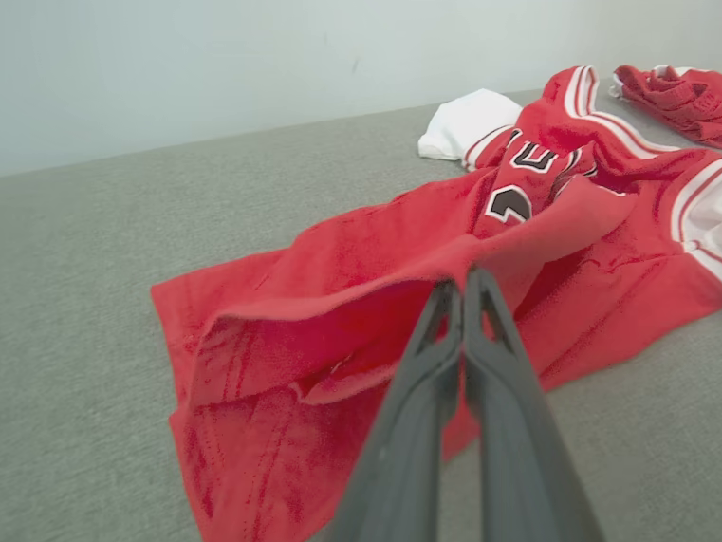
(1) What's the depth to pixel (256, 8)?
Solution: ~52.8 cm
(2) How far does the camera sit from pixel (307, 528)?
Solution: ~18.9 cm
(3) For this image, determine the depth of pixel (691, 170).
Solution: ~29.1 cm
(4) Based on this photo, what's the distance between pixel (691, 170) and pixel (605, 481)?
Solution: ~23.8 cm
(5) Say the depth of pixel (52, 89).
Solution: ~52.1 cm
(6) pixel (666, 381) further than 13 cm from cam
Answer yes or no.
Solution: yes
